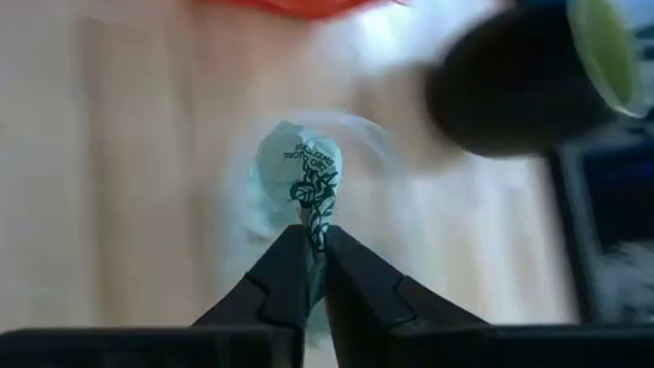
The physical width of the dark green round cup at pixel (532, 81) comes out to 8.8 centimeters.
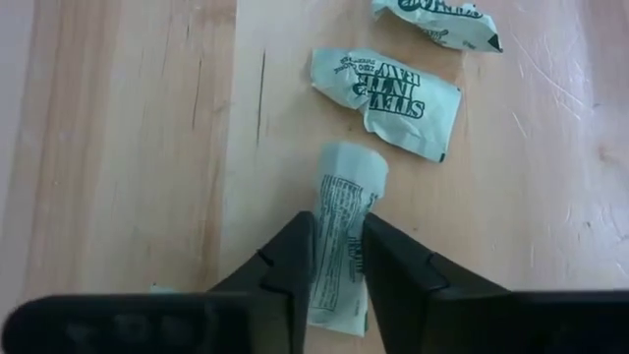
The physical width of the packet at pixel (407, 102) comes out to 2.9 centimeters.
